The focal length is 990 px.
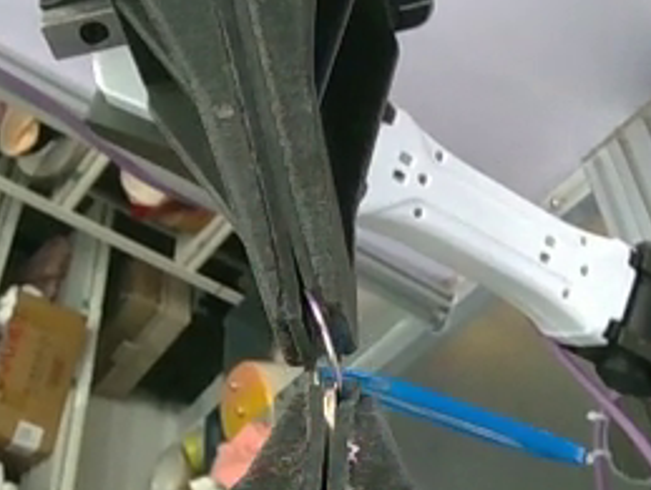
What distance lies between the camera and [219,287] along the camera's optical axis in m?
2.97

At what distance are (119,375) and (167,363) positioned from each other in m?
0.17

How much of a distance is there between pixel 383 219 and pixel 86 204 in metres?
2.43

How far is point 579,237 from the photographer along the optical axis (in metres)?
0.58

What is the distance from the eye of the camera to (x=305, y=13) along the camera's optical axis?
0.15 meters

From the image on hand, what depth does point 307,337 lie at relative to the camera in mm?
150

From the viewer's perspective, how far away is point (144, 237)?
9.651 ft

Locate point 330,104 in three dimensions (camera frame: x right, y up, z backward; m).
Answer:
(0.001, 0.026, -0.186)

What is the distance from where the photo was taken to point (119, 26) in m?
0.21

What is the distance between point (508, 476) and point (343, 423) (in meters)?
0.73

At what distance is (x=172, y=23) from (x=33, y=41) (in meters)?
0.70

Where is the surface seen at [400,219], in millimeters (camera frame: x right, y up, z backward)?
(41, 13, -537)

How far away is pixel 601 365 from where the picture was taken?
2.028 feet

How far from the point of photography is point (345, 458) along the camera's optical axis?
0.369 ft

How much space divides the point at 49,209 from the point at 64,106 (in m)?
1.96

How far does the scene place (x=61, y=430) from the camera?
2418 mm

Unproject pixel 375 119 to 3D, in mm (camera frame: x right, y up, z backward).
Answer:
(10, 24, -191)

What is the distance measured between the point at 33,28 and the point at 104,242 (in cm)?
215.0
